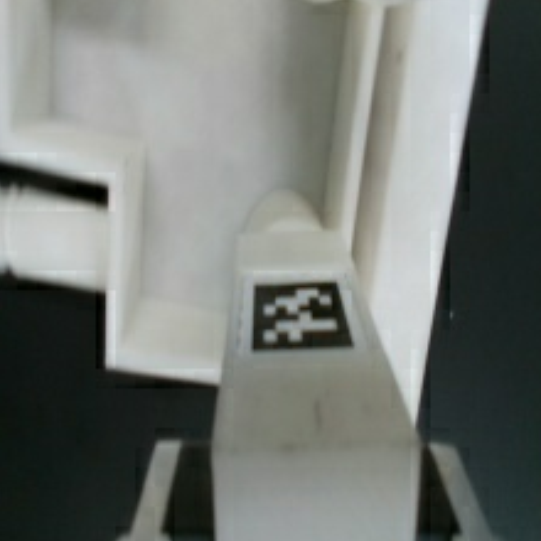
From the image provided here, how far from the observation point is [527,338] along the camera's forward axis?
0.526 feet

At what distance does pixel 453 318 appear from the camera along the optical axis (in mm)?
157

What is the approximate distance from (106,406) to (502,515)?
0.569 ft

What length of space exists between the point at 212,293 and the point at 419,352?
7.4 cm

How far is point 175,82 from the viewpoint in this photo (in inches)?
5.22

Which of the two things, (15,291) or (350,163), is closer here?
(350,163)

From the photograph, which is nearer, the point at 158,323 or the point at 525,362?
the point at 158,323

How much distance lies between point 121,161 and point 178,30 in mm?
34

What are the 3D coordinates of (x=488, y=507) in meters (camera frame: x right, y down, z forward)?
(0.098, 0.060, 0.174)

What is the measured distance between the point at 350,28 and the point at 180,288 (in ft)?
0.260

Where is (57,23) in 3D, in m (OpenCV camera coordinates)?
(-0.069, -0.045, 0.127)

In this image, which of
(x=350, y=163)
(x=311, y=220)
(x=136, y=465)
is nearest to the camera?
(x=350, y=163)

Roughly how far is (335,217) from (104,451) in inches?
4.13

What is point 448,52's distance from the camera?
111mm

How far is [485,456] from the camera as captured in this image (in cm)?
16.9

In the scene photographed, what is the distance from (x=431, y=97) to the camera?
0.113 m

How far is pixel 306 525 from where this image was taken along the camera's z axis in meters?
0.060

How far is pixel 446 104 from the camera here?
11.3 cm

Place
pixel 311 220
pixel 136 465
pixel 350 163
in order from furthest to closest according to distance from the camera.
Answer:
pixel 136 465 > pixel 311 220 > pixel 350 163

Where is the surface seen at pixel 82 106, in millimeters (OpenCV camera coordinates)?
(-63, -31, 132)

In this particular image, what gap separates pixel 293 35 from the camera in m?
0.132

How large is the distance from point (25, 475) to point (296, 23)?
0.142 meters

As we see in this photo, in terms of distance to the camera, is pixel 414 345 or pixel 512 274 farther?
pixel 512 274
